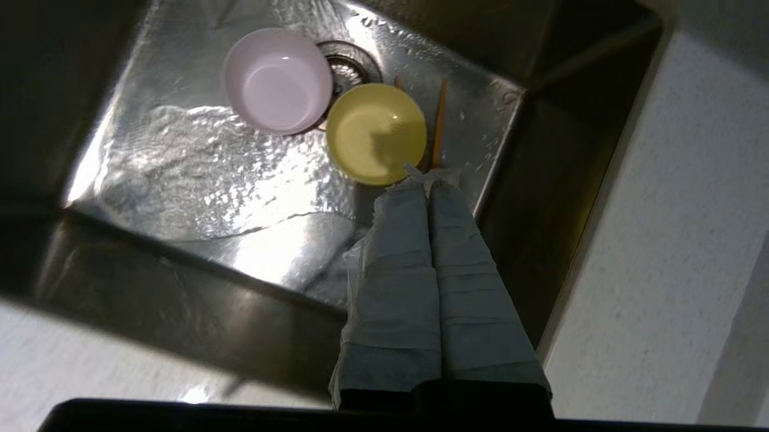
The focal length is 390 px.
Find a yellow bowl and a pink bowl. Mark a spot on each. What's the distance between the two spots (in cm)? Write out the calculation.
Yellow bowl: pixel (375, 123), depth ≈ 49.5 cm
Pink bowl: pixel (279, 84), depth ≈ 47.6 cm
Offset in the image plane ≈ 12.6 cm
Depth offset = 49.5 - 47.6 = 1.9 cm
Straight-line distance = √(offset in the image plane² + depth offset²) = √(12.6² + 1.9²) = 12.7 cm
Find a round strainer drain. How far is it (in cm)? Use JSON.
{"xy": [351, 62], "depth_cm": 49.5}
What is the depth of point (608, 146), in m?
0.343
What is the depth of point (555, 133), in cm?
43.4
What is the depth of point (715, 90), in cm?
33.5
